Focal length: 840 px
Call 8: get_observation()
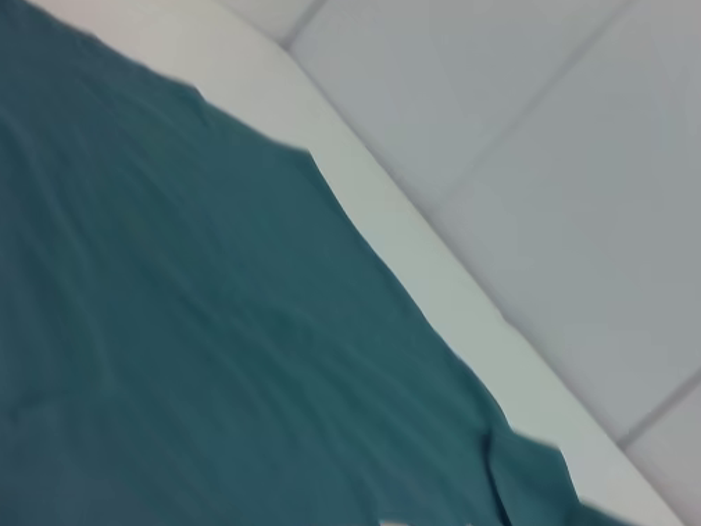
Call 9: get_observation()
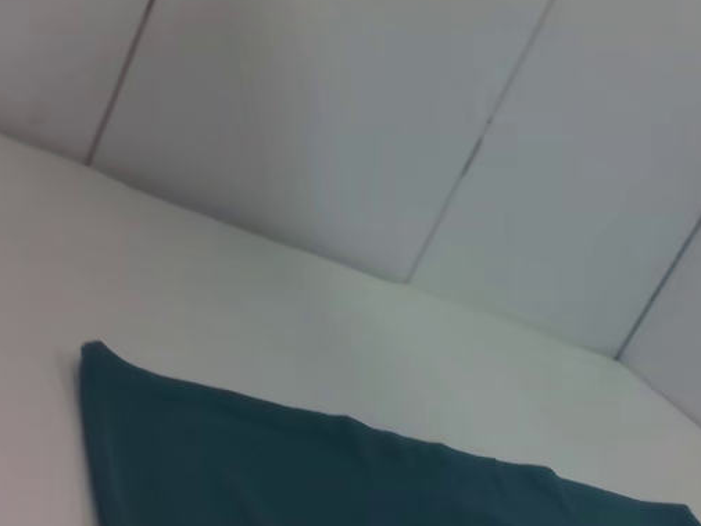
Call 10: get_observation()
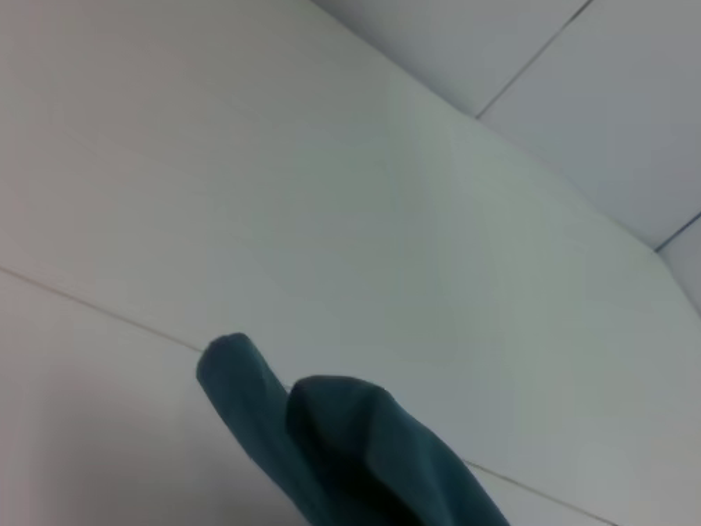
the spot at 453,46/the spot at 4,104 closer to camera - The spot at 4,104
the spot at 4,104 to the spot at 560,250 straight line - 0.615 m
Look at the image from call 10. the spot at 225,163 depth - 0.526 m
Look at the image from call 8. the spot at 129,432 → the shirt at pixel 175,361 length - 0.069 m
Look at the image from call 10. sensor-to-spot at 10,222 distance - 0.361 m
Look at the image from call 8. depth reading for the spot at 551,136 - 1.067 m
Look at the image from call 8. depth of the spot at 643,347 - 0.957 m
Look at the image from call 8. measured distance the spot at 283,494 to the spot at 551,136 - 0.799 m
